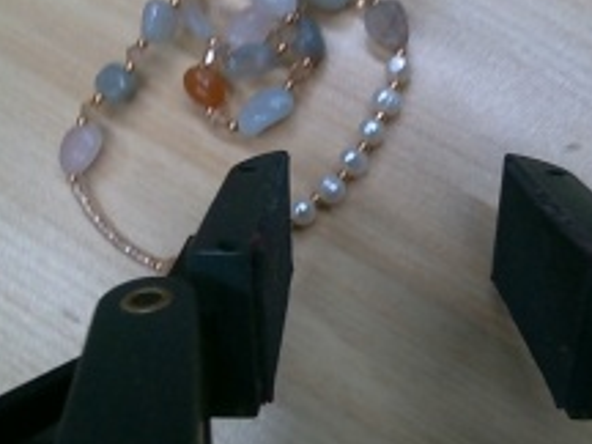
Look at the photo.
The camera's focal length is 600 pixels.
**distance from camera to the point at [420, 313]? Give it in m. Digits only.**
0.110

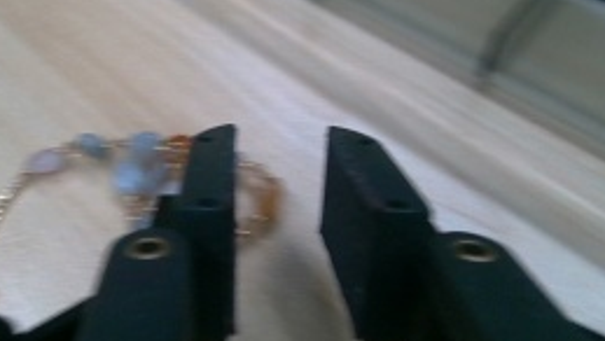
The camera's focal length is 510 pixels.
**distance from camera to the beads near [136, 171]? Give it in m. Digits only.**
0.132

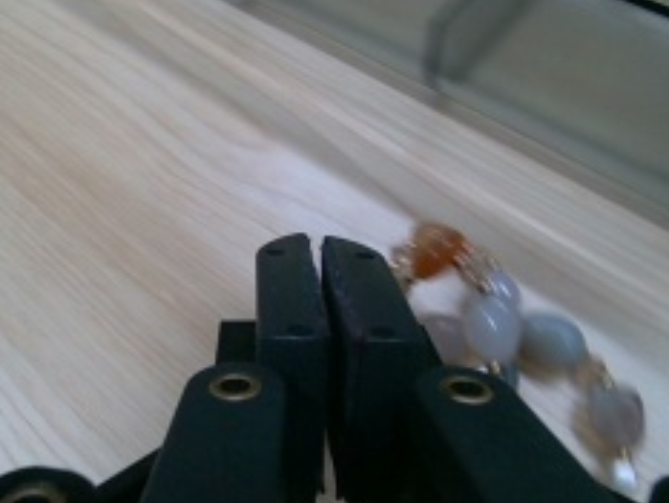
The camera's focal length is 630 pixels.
**distance from camera to the point at [558, 245]? Give it in m. Digits only.**
0.125

